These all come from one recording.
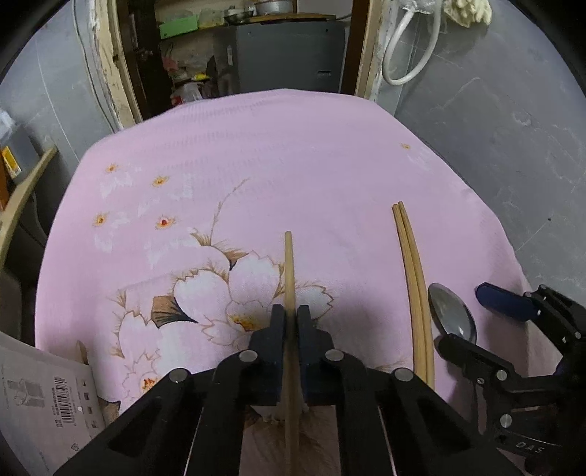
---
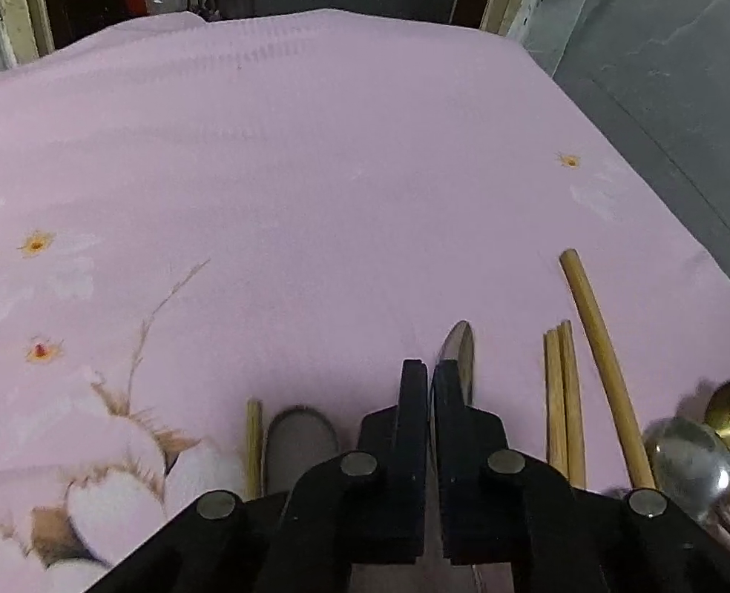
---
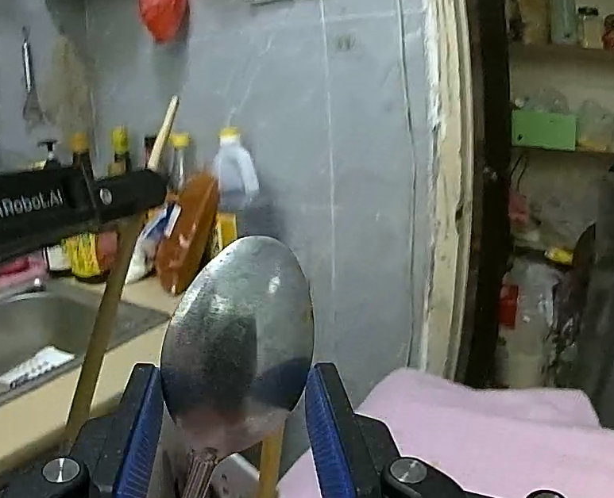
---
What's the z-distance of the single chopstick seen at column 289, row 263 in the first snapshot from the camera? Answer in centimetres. 13.9 cm
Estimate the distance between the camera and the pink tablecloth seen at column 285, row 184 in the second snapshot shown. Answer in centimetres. 18.8 cm
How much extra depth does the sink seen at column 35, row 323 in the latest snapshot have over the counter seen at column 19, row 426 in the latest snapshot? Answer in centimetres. 36.2 cm
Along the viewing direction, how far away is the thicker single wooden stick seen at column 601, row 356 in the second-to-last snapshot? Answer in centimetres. 16.3 cm
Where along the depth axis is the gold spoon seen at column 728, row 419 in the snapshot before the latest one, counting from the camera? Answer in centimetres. 12.9 cm
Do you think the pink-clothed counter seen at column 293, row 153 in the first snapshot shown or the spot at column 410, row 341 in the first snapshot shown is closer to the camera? the spot at column 410, row 341 in the first snapshot shown
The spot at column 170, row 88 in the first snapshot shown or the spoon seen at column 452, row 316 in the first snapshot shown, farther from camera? the spot at column 170, row 88 in the first snapshot shown
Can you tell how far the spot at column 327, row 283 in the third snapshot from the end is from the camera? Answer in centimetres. 13.5 cm
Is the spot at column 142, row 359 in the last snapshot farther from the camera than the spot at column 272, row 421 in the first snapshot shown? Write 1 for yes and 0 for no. 1
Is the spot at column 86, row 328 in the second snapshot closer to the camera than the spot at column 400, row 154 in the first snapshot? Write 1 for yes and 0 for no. 1
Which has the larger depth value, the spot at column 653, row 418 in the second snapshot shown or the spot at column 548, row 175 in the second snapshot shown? the spot at column 548, row 175 in the second snapshot shown
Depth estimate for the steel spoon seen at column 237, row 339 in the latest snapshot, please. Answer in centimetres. 11.8 cm
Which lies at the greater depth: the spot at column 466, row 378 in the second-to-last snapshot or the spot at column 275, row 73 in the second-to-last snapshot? the spot at column 275, row 73 in the second-to-last snapshot
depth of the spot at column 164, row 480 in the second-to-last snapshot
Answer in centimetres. 12.6 cm
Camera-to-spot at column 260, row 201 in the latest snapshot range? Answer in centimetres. 75.9 cm
